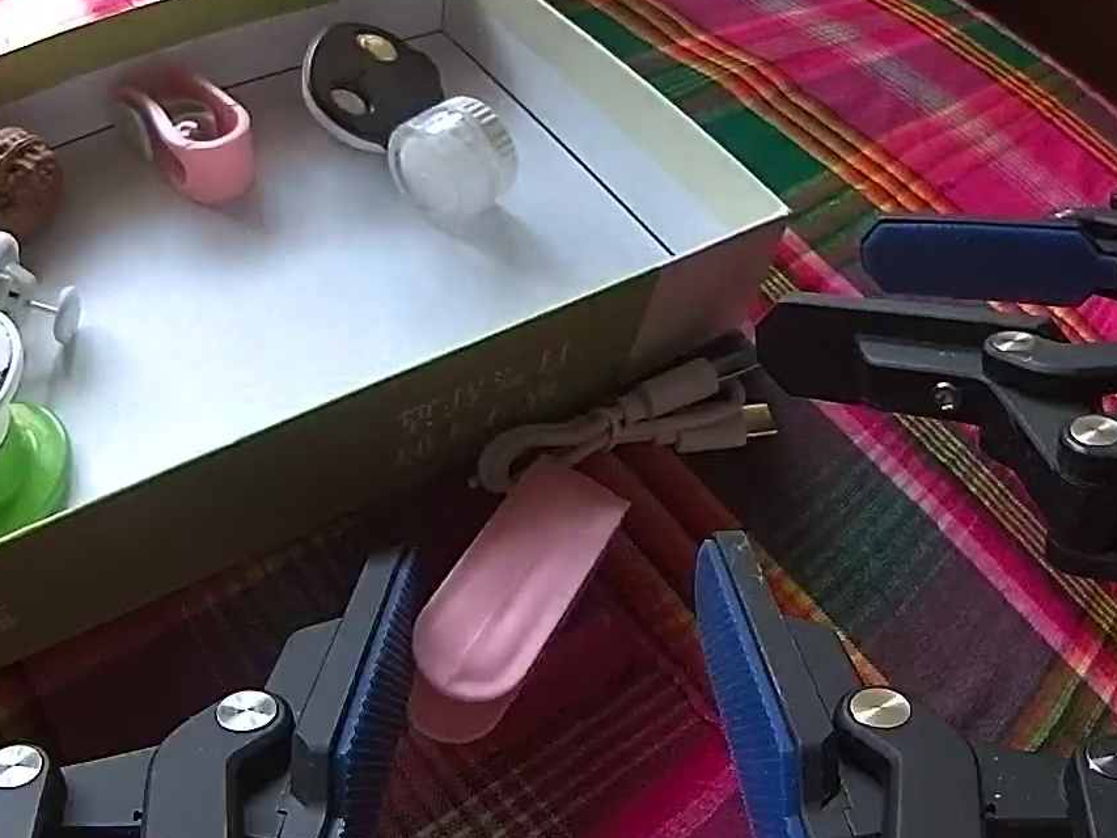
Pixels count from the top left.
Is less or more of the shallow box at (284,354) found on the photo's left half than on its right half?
more
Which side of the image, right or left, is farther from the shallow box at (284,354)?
right
